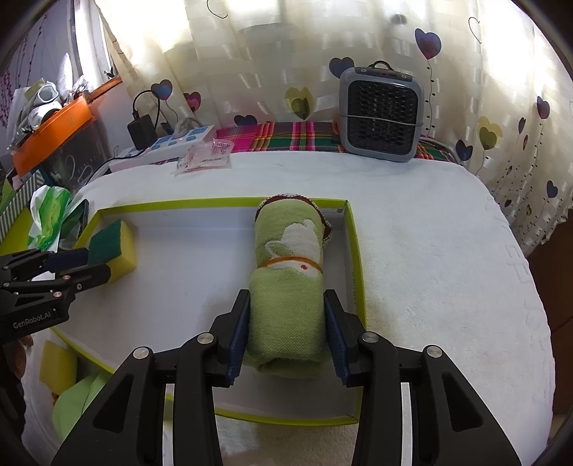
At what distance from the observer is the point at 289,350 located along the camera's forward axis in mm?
86

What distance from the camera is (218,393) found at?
109 millimetres

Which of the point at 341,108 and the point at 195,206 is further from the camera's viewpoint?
the point at 341,108

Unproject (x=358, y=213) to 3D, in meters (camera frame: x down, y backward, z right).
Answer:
(-0.026, -0.204, 0.071)

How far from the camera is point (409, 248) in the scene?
0.172m

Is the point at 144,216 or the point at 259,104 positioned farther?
the point at 259,104

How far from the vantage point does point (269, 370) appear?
0.305ft

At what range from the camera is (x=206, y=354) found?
0.068 meters

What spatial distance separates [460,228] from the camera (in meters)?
0.180

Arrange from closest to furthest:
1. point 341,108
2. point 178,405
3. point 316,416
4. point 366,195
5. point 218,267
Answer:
point 178,405 → point 316,416 → point 218,267 → point 366,195 → point 341,108

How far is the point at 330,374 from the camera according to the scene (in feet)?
0.372

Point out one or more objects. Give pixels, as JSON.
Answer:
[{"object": "orange rubber band", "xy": [295, 258]}]

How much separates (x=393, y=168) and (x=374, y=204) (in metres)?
0.091

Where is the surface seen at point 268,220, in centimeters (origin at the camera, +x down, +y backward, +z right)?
(-1.2, -13.6, -1.0)

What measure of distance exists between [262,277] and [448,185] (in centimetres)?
27.3

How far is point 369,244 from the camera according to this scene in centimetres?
17.9

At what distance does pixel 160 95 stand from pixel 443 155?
557 millimetres

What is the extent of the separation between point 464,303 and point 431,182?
0.168 meters
